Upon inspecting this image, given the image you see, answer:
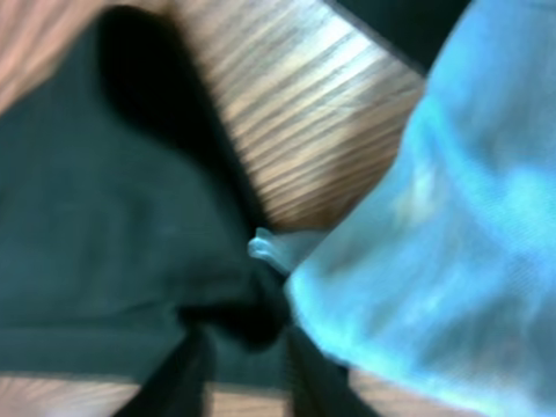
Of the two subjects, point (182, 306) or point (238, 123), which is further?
point (182, 306)

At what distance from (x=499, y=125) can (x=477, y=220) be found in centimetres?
2.5

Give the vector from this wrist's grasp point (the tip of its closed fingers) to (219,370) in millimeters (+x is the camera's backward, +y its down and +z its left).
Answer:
(-87, 44, 20)

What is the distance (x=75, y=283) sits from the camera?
198mm

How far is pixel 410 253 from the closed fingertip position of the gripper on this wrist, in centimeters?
4.8

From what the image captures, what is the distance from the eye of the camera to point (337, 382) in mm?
64

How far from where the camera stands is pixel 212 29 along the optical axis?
0.103 metres

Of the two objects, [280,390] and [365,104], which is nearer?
[365,104]

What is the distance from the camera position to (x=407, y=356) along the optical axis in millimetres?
103

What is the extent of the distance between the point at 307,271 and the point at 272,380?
0.291ft

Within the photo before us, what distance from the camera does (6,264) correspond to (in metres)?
0.216

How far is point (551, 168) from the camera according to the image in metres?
0.080

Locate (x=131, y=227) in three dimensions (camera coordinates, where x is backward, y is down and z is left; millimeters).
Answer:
(-159, 8, 64)

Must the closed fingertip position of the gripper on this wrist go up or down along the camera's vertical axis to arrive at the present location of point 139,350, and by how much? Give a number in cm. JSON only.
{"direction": "down", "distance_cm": 4.7}

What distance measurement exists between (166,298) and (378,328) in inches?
4.13

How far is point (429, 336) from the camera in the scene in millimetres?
101

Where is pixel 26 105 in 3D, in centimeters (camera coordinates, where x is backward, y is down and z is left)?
(-14.6, -4.3, 10.4)

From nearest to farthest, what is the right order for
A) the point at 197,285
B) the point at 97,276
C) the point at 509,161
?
1. the point at 509,161
2. the point at 197,285
3. the point at 97,276

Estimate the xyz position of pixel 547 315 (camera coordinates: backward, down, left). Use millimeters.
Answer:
(-95, 26, -64)

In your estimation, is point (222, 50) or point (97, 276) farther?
point (97, 276)

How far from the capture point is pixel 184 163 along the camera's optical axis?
0.128 meters

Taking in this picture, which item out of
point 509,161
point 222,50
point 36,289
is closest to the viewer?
point 509,161

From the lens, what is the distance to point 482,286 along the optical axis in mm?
98

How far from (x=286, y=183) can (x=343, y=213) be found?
0.066ft

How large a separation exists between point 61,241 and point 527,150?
7.68 inches

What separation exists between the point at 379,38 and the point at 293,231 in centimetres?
6.5

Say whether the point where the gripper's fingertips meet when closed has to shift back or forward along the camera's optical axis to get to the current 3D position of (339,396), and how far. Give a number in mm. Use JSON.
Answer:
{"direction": "back", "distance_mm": 34}
